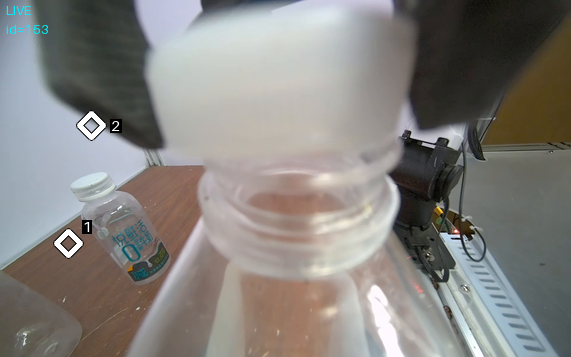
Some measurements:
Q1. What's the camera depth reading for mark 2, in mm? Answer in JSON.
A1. {"value_mm": 509}

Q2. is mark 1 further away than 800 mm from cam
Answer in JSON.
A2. {"value": false}

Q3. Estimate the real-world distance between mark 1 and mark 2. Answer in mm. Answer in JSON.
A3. {"value_mm": 280}

